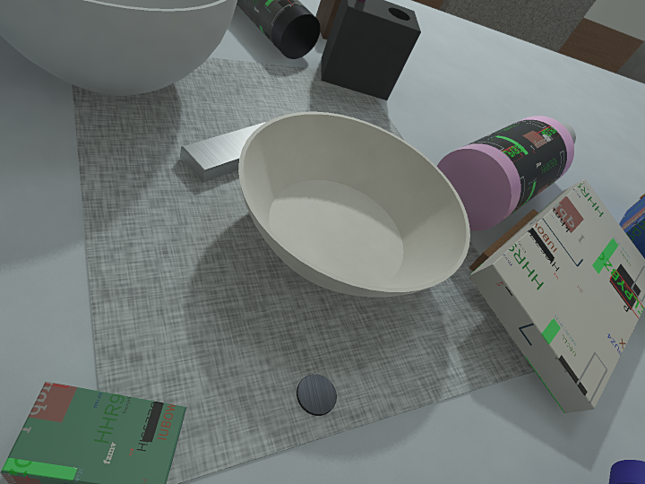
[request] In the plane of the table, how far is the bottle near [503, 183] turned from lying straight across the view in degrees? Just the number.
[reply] 43
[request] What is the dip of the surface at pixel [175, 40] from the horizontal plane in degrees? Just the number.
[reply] 83
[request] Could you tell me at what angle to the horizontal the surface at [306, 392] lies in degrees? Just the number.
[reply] 0
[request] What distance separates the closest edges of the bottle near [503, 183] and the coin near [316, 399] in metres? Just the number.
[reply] 0.171
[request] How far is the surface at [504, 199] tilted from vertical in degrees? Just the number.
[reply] 0
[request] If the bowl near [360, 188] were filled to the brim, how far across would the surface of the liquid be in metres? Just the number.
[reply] 0.138
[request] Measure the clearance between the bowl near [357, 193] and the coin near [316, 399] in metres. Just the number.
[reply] 0.043
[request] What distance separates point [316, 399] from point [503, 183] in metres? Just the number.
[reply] 0.191
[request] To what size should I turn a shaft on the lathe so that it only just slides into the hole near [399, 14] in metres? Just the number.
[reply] 0.021
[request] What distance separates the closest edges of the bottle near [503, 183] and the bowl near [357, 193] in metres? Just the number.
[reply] 0.026
